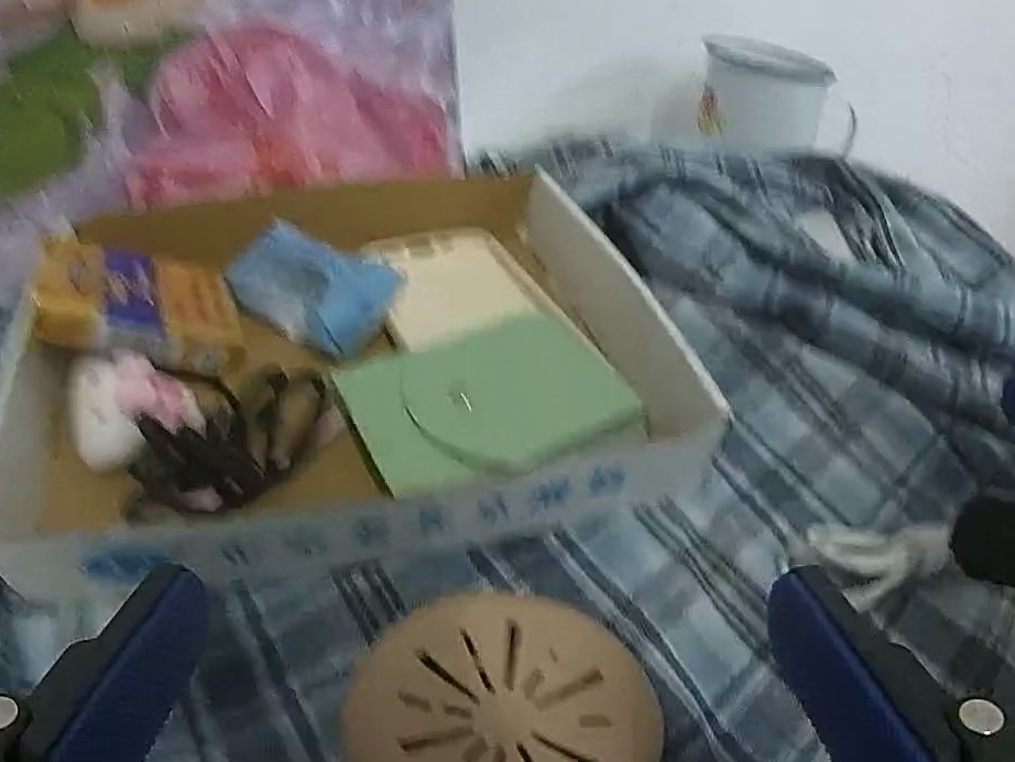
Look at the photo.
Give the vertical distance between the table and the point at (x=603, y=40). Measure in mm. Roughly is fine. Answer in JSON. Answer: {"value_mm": 77}
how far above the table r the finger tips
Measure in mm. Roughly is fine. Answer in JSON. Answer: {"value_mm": 68}
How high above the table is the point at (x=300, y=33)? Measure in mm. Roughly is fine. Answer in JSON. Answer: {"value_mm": 112}
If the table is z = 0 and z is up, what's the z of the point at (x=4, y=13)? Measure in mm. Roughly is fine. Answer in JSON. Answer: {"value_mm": 154}
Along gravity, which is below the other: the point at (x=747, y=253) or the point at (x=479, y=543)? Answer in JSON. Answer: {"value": "point at (x=479, y=543)"}
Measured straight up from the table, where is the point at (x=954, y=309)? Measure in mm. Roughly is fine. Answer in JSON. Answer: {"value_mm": 30}
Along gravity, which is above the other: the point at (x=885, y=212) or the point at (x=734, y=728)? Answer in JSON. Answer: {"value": "point at (x=885, y=212)"}
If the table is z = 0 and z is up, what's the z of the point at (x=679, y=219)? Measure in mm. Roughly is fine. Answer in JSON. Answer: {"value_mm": 34}
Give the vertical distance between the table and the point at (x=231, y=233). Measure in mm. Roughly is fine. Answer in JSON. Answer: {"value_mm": 33}
